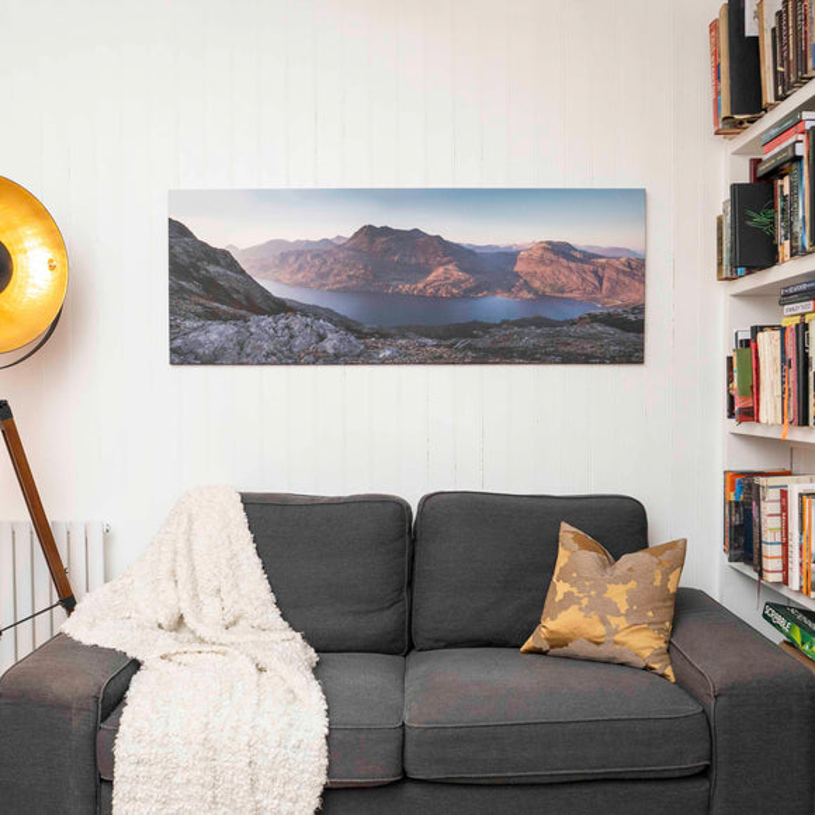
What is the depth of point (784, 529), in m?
2.40
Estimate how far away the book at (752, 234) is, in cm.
251.2
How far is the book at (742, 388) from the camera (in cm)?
258.4
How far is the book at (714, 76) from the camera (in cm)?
269.9
